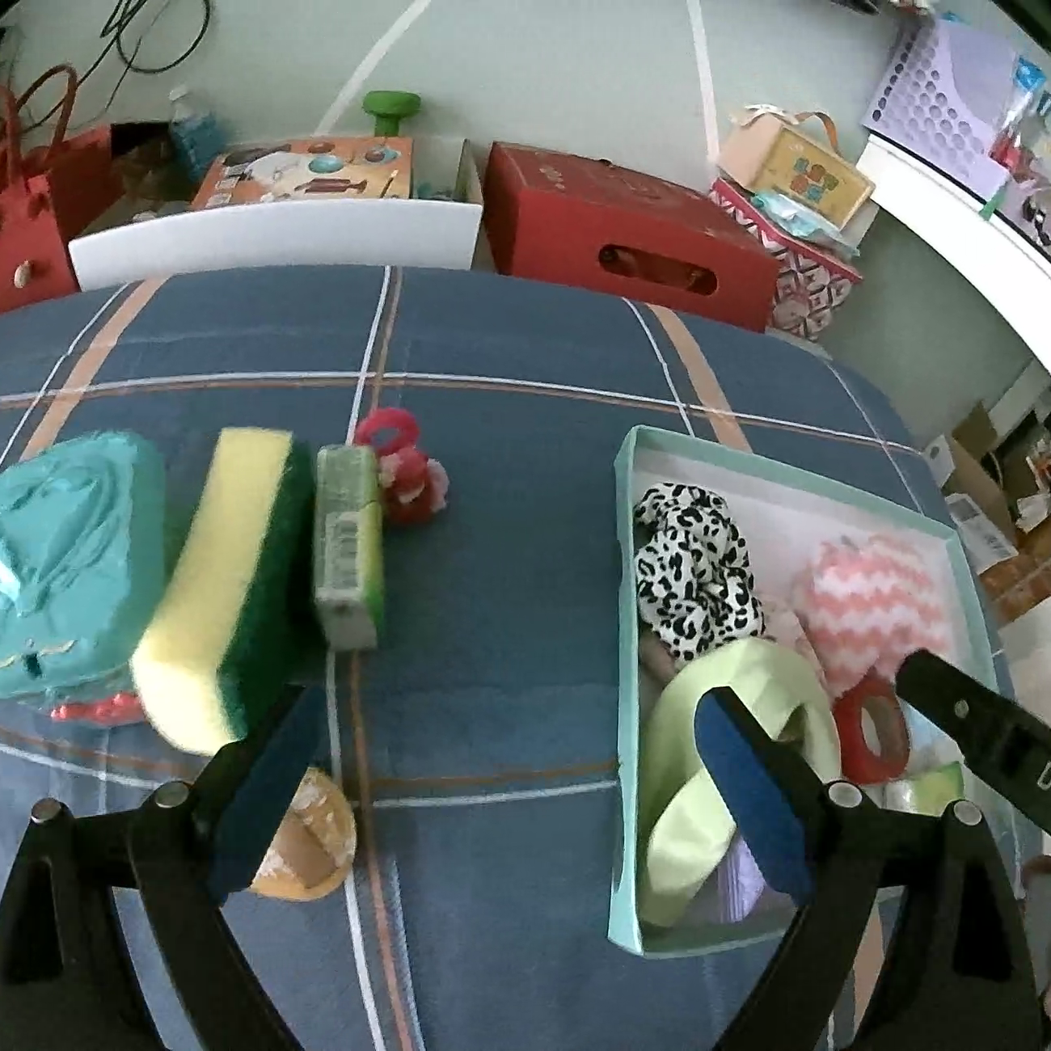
(1) If the picture were rotated 90 degrees to the left, would the yellow-green sponge sit above or below the leopard scrunchie seen at (693, 567)?
Solution: below
(2) To tow the green tissue pack toward the nearer side edge of the picture, do you pull it right?
Solution: no
(3) Where should a robot be, left or right of the white board seen at (272, 239), to push it away from the side edge of the picture it's nearest?
Solution: left
(4) If the red-pink scrunchie seen at (402, 478) drifted to the right in the image and the leopard scrunchie seen at (693, 567) didn't move, would the two get closer horizontally?
Solution: yes
